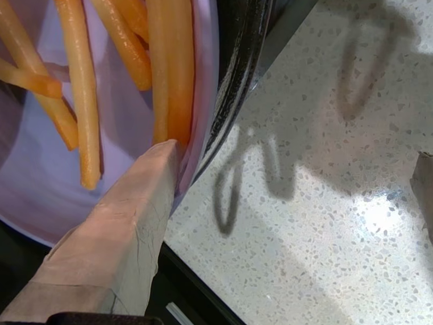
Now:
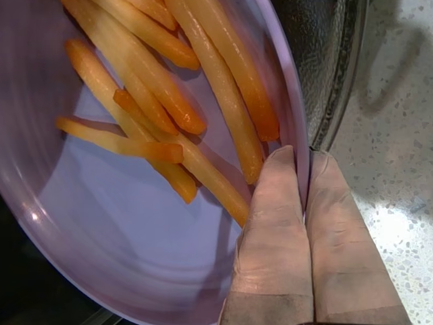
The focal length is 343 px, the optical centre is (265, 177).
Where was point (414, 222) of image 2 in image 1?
[391, 210]
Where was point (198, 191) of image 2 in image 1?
hidden
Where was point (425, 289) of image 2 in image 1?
[404, 278]
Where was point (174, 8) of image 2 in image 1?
out of view
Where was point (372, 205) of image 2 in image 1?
[348, 193]
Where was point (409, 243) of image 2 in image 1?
[387, 232]
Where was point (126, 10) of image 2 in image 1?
out of view
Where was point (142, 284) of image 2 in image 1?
hidden
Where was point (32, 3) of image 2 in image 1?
out of view
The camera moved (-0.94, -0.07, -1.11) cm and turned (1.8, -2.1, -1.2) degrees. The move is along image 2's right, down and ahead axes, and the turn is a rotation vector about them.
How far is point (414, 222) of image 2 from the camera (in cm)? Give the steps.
Match in image 1: (391, 210)
Lens distortion: small
With the camera's turn undone = (391, 210) rotated by (-1.8, 2.1, 1.2) degrees = (405, 224)
Disparity in x = 405 - 414 = -9 px, too small to triangulate
Estimated depth ≈ 18.7 cm
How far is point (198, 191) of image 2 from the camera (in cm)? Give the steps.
Match in image 1: hidden, so can't triangulate
Estimated depth ≈ 17.8 cm
